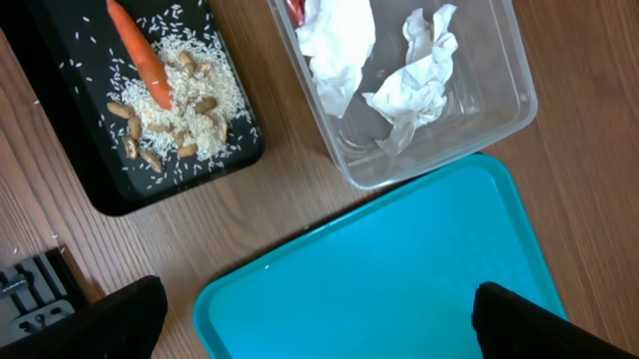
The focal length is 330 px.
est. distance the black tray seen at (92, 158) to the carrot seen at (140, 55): 121 mm
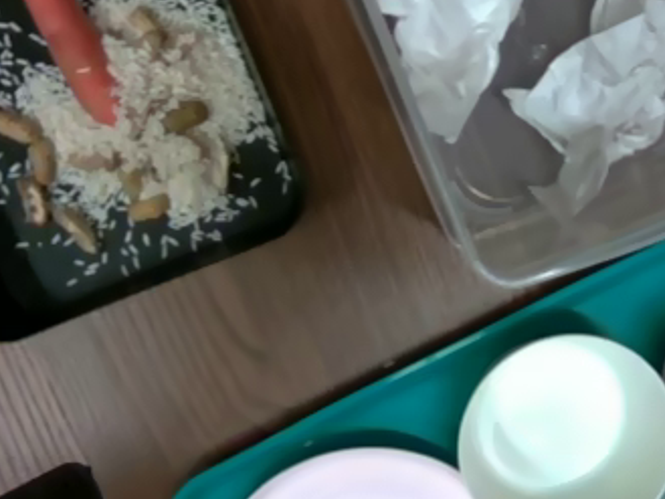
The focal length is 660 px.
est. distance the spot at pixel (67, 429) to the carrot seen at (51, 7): 227 mm
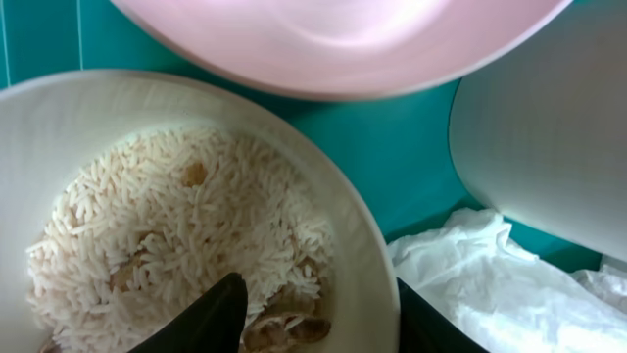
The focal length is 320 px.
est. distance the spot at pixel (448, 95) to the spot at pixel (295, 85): 69 mm
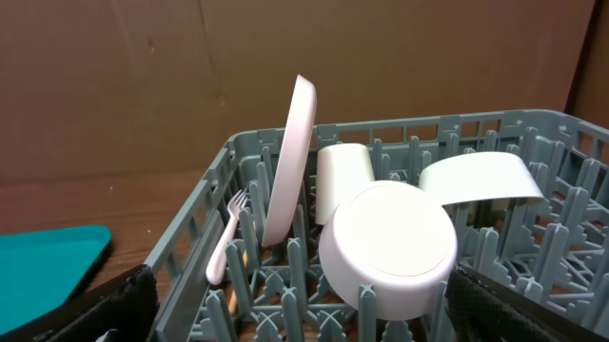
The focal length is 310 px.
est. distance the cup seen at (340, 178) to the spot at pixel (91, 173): 592 mm
